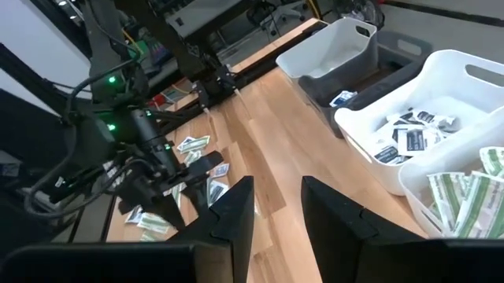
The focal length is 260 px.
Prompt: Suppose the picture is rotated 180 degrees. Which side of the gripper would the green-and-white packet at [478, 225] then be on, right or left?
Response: Left

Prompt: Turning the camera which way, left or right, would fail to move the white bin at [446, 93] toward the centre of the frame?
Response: Left

